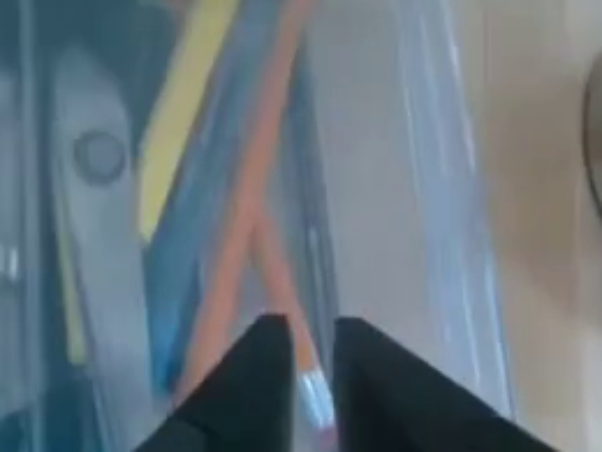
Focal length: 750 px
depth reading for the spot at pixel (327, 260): 8.6 inches
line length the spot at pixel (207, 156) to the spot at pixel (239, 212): 0.7 inches
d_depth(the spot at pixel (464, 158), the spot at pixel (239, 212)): 2.7 inches
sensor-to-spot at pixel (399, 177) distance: 9.6 inches
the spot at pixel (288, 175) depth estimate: 8.5 inches
